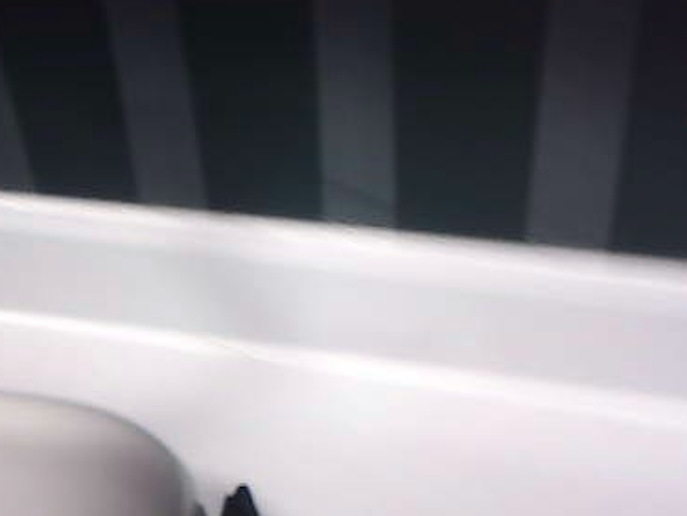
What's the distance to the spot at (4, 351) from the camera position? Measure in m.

0.362 metres

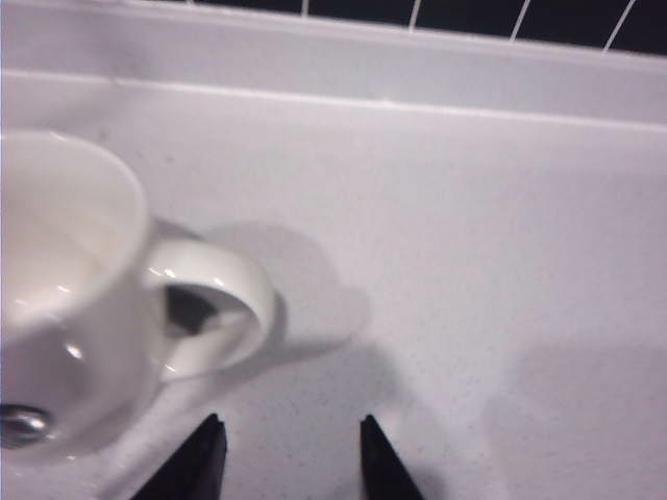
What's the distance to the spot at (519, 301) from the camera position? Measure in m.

0.257 metres

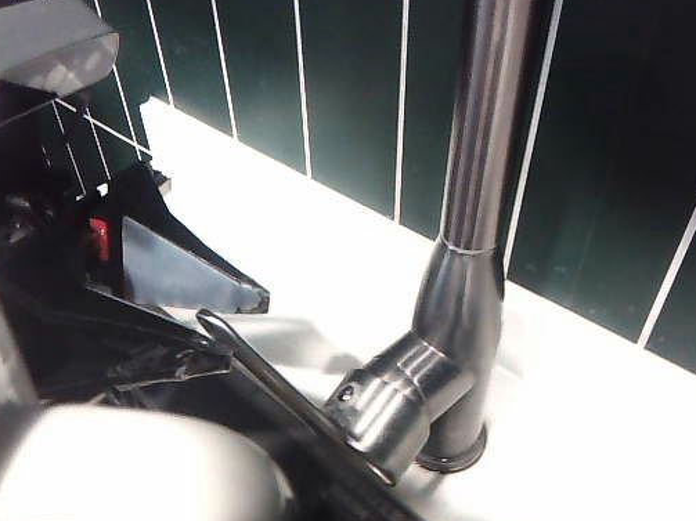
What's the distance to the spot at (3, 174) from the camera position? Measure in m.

0.251 metres

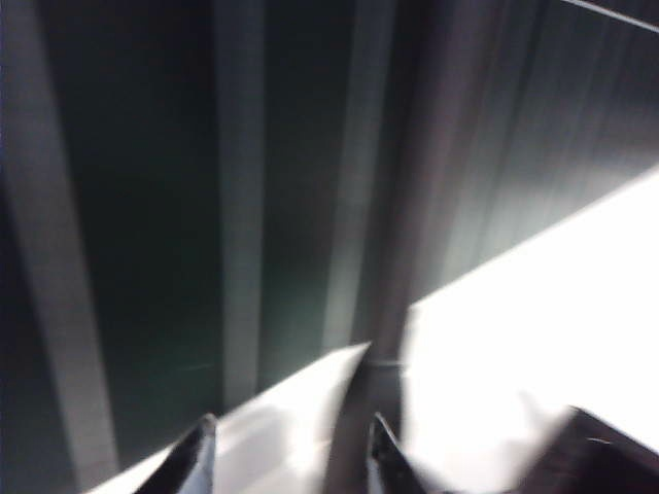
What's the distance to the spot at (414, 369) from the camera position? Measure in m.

0.401 metres

